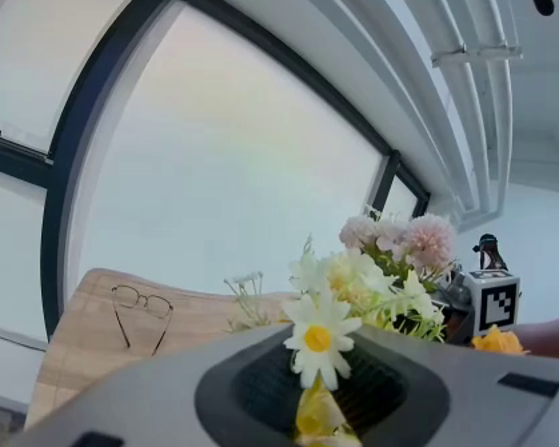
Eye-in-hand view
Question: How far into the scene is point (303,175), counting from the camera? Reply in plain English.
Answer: 107.5 centimetres or so.

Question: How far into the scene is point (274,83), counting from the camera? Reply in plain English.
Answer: 86.5 centimetres or so.

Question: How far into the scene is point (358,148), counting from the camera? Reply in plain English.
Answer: 122.1 centimetres or so.

